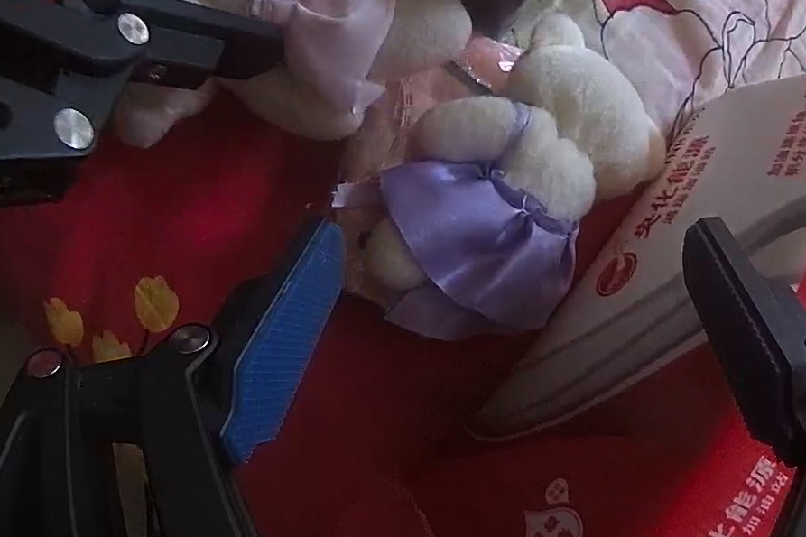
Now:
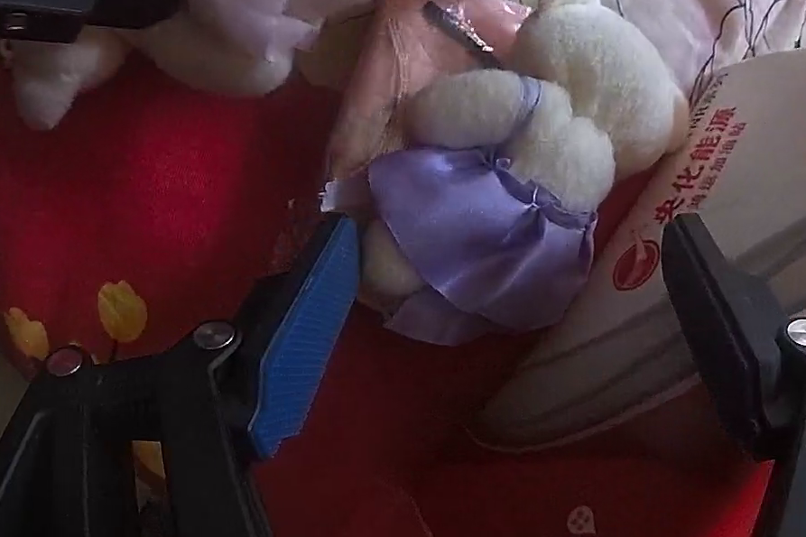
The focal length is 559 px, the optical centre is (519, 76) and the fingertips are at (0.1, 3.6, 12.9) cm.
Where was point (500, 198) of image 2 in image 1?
[495, 202]
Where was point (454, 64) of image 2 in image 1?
[455, 93]
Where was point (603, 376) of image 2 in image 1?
[584, 367]
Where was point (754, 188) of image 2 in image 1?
[717, 200]
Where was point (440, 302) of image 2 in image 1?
[439, 297]
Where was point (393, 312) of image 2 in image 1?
[394, 306]
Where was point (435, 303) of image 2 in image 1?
[434, 298]
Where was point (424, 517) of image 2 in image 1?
[422, 507]
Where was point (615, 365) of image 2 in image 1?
[594, 358]
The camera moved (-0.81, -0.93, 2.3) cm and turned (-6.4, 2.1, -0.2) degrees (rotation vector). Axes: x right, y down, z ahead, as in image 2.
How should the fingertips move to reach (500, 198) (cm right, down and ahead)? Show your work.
Same point in image 1: (495, 202)
Lens distortion: small
With the camera's turn undone = (495, 202) rotated by (6.4, -2.1, 0.2) degrees = (475, 138)
Shift in y = 138 − 198 = -60 px
Pixels from centre = 138 − 76 = 62 px
Depth = (focal length × move down − pixels from centre × move ahead) / shift = (559 × (-0.93) − 62 × 2.3) / (-60) = (-519.87 − 142.6) / (-60) = -662.47 / (-60) = 11.0 cm
Right of the camera = (x − centre x) × depth / focal length = (500 − 519) × 11.0 / 559 = -0.4 cm
Down from the camera = (y − centre y) × depth / focal length = (198 − 76) × 11.0 / 559 = 2.4 cm
Offset = (right, down, depth) − fingertips = (-0.4, 2.4, 11.0) − (0.1, 3.6, 12.9) = (-0.5, -1.2, -1.9) cm
Between the fingers? maybe
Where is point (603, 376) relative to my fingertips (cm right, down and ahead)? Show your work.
Same point in image 1: (584, 367)
Lens distortion: significant, but it mostly cancels in the depth
With the camera's turn undone = (584, 367) rotated by (6.4, -2.1, 0.2) degrees = (560, 291)
Shift in y = 291 − 376 = -85 px
Pixels from centre = 291 − 76 = 215 px
Depth = (focal length × move down − pixels from centre × move ahead) / shift = (559 × (-0.93) − 215 × 2.3) / (-85) = (-519.87 − 494.5) / (-85) = -1014.37 / (-85) = 11.9 cm
Right of the camera ≈ 2.0 cm
Down from the camera ≈ 7.2 cm
Offset = (right, down, depth) − fingertips = (2.0, 7.2, 11.9) − (0.1, 3.6, 12.9) = (1.9, 3.6, -1.0) cm
Between the fingers? no
